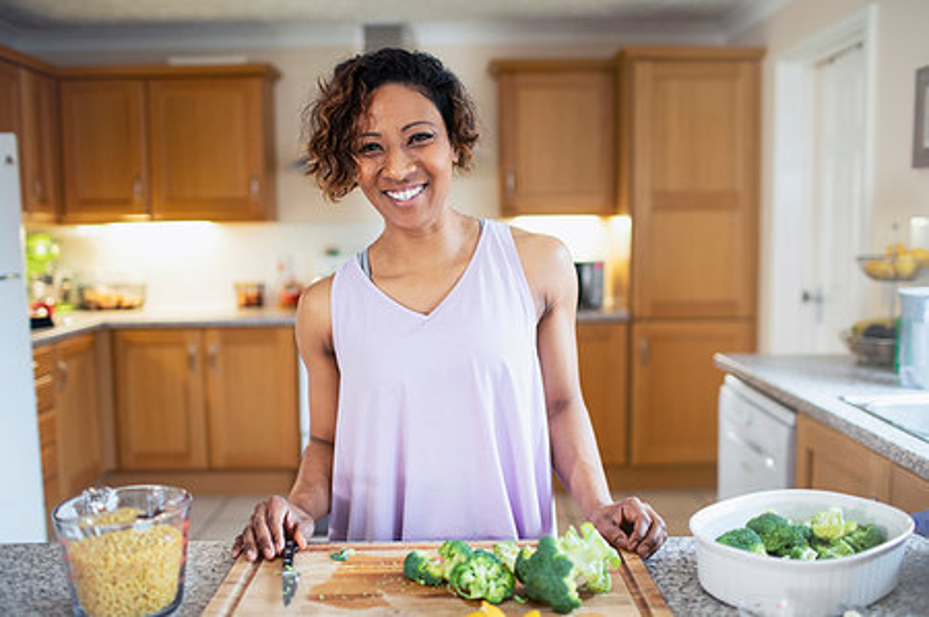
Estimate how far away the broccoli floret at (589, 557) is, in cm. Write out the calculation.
Endpoints: (581, 523), (609, 592)
True span: about 8.7 cm
Span in pixels = sqrt((609 - 581)^2 + (592 - 523)^2) = 74 px
Focal length: about 820 px
Distance from the camera = focal length * true span / span in pixels = 820 * 8.7 / 74 = 96.4 cm
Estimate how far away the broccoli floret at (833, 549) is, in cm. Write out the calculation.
Endpoints: (812, 549), (853, 546)
True span: about 4.8 cm
Span in pixels = sqrt((853 - 812)^2 + (549 - 546)^2) = 41 px
Distance from the camera = focal length * true span / span in pixels = 820 * 4.8 / 41 = 96.0 cm
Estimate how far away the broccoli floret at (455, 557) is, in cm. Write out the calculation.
Endpoints: (471, 546), (444, 577)
True span: about 5.0 cm
Span in pixels = sqrt((471 - 444)^2 + (577 - 546)^2) = 41 px
Distance from the camera = focal length * true span / span in pixels = 820 * 5.0 / 41 = 100.0 cm
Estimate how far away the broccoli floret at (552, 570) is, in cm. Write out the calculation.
Endpoints: (536, 544), (580, 606)
True span: about 8.5 cm
Span in pixels = sqrt((580 - 536)^2 + (606 - 544)^2) = 76 px
Distance from the camera = focal length * true span / span in pixels = 820 * 8.5 / 76 = 91.7 cm
